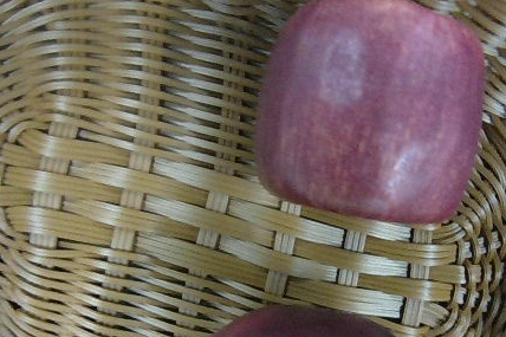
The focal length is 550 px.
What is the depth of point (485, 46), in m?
0.205
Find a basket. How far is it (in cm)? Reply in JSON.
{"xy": [103, 225], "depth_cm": 22.9}
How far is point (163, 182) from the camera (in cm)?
22.6
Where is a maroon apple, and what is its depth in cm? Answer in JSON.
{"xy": [371, 105], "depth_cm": 15.9}
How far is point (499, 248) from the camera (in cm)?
24.5
